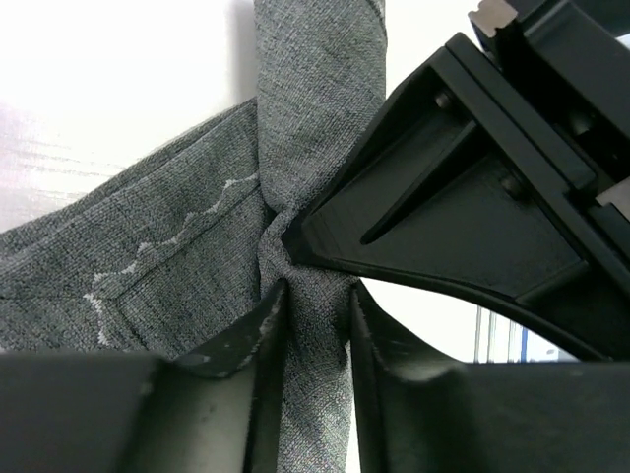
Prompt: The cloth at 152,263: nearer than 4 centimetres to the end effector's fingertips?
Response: no

